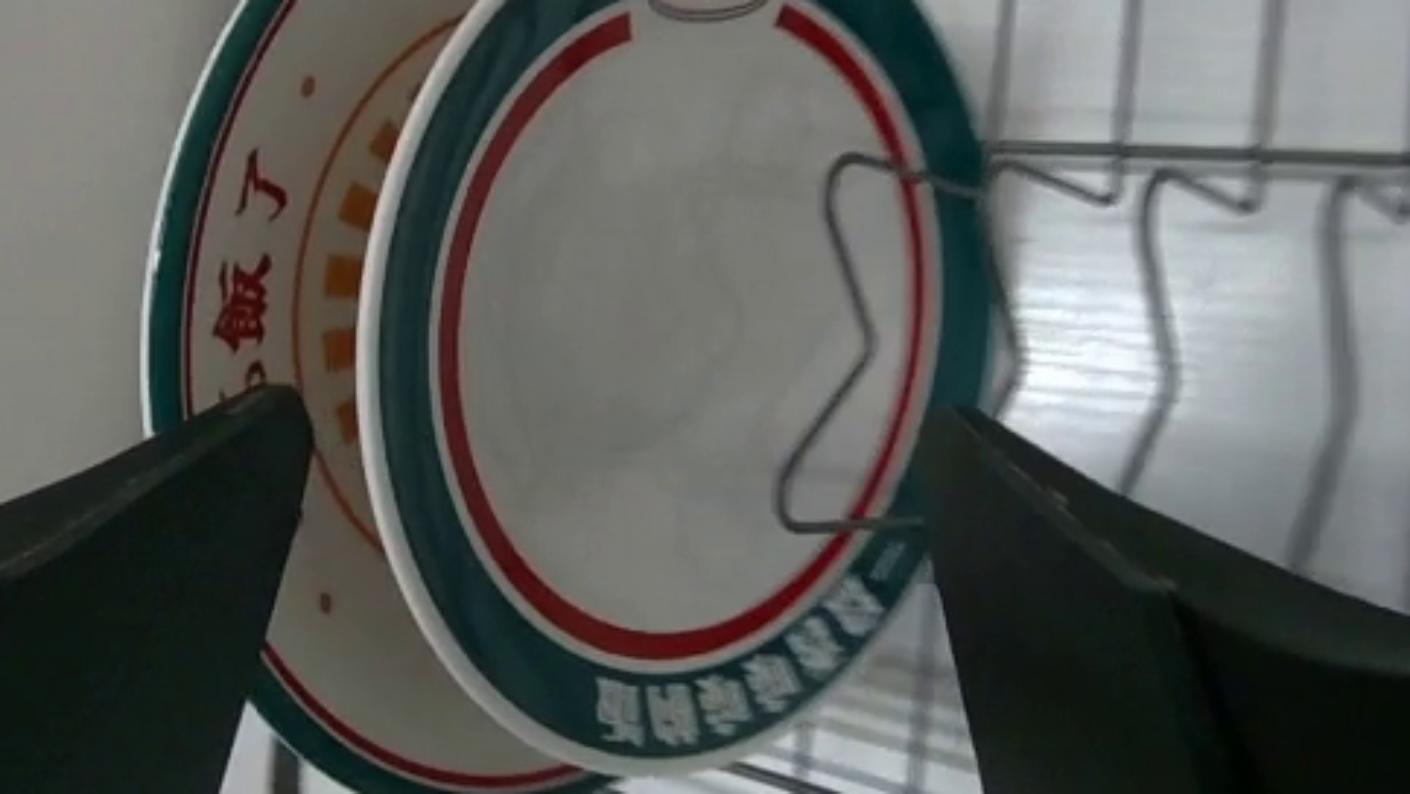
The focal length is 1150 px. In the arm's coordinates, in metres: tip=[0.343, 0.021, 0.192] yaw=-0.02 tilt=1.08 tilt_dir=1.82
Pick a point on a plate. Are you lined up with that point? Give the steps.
Plate: pixel (611, 316)
Spot straight below the gripper: (889, 432)
Error right in the picture ≈ -0.036 m
Error up in the picture ≈ 0.022 m
Picture right, in the arm's axes = (cos(yaw), sin(yaw)) = (cos(-0.02), sin(-0.02)) = (1.000, -0.020)
Picture up, in the arm's axes = (-sin(yaw), cos(yaw)) = (0.020, 1.000)
Move = error right × picture right + error up × picture up = -0.036 × (1.000, -0.020) + 0.022 × (0.020, 1.000) = (-0.036, 0.023) m
Goal = tip + move = (0.343, 0.021) + (-0.036, 0.023) = (0.307, 0.044) m
Distance to move = √((-0.036)² + 0.023²) = 0.043 m
Lined up (within 0.02 m)? 0.043 ≥ 0.02, so no
